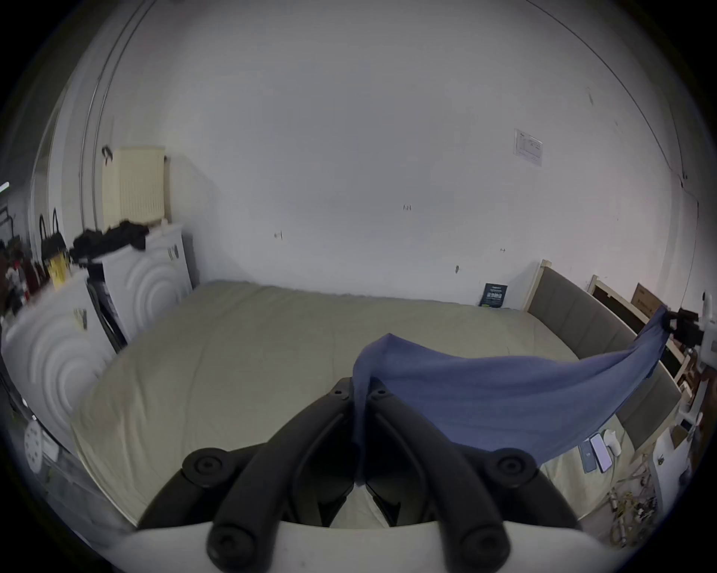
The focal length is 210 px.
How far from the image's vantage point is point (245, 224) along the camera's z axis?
102.4 centimetres

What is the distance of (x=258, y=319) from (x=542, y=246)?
163.2cm

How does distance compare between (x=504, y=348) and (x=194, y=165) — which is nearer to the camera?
(x=504, y=348)

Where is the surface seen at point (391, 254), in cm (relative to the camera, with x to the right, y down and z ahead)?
(16.9, -16.8, 108.0)

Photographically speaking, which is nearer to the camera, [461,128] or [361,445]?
[361,445]

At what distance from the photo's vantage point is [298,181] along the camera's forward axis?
36.60 inches

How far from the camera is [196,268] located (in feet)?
3.747

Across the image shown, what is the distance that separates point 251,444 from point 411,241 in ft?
3.441

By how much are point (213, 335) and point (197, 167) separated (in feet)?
3.224

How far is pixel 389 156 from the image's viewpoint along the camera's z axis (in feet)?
2.845

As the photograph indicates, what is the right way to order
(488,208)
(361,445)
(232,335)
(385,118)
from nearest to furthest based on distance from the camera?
1. (361,445)
2. (232,335)
3. (385,118)
4. (488,208)

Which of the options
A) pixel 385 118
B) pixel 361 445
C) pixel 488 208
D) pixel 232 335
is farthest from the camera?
pixel 488 208

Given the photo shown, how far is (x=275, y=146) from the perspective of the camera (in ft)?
2.783

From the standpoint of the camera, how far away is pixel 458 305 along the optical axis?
43.01 inches

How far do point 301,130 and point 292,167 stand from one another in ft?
0.643

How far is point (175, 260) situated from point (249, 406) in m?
0.959

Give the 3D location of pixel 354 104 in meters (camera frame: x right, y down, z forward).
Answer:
(-0.018, -0.859, 0.755)

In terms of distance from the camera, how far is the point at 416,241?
1.045 m

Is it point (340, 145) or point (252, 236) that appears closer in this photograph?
point (340, 145)

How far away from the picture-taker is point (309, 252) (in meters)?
1.086

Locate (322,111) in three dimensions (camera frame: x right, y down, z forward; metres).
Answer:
(-0.175, -0.837, 0.772)

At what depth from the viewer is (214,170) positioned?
2.900ft

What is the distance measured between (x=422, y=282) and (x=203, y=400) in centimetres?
110.9
